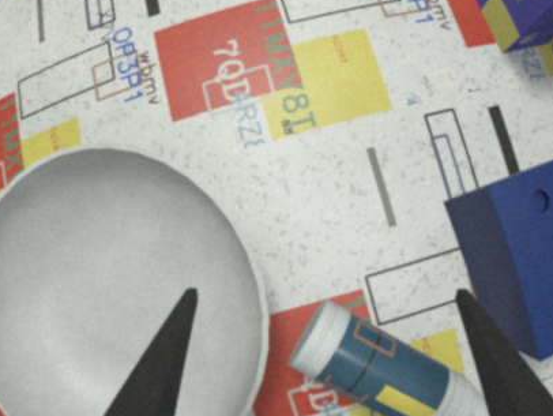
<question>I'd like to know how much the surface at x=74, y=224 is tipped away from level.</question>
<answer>30 degrees.</answer>
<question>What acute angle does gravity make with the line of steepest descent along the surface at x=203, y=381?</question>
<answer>56 degrees.</answer>
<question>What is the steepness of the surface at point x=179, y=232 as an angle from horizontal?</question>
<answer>30 degrees.</answer>
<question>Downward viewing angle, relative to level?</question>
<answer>84 degrees.</answer>
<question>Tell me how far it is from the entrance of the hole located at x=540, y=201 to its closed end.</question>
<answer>0.5 centimetres.</answer>
